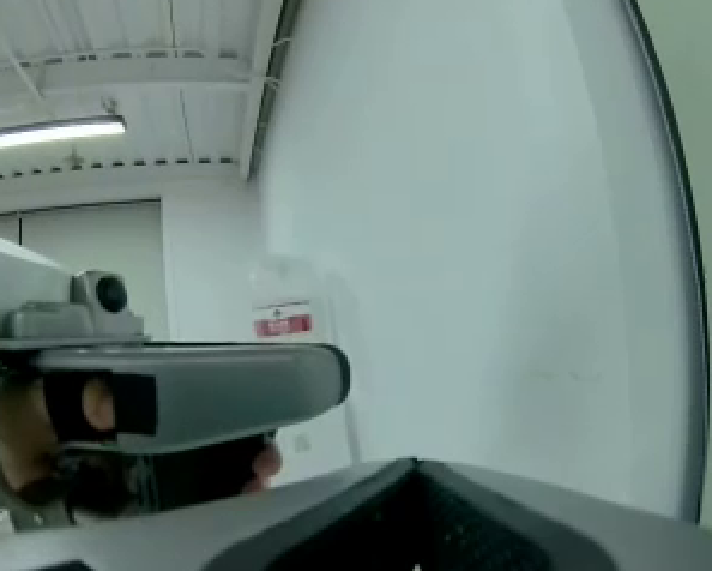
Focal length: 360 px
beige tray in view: False
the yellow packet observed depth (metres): Yellow packet not found
point (598, 466) depth from viewpoint (metres): 0.32
range to the red-white sign (metres): 1.17
